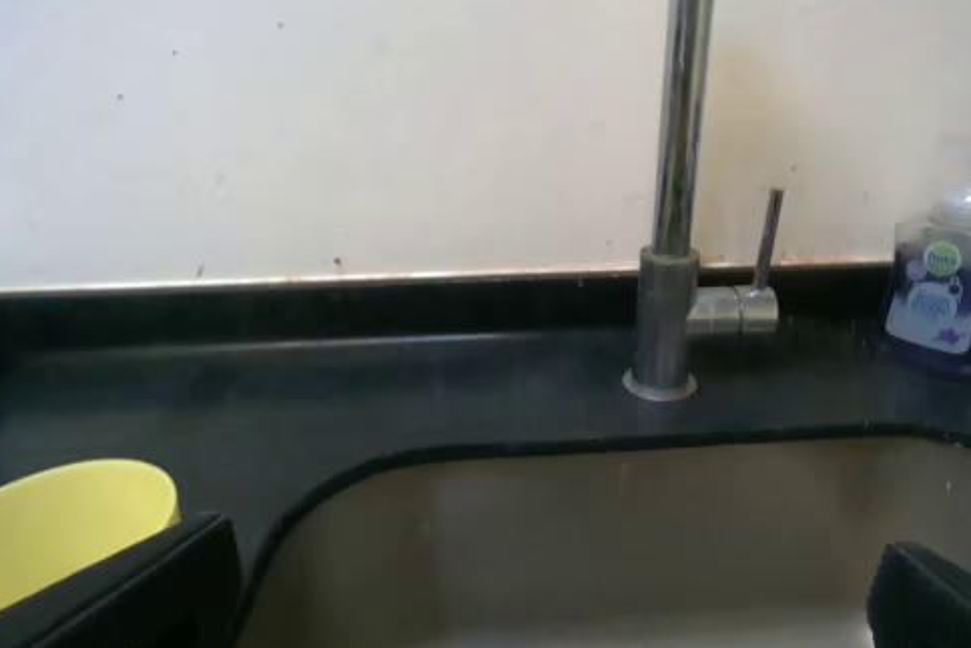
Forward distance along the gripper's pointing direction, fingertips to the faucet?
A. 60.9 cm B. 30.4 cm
B

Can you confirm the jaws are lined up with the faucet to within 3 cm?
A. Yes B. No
B

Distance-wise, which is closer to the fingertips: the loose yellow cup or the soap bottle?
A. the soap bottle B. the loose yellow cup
B

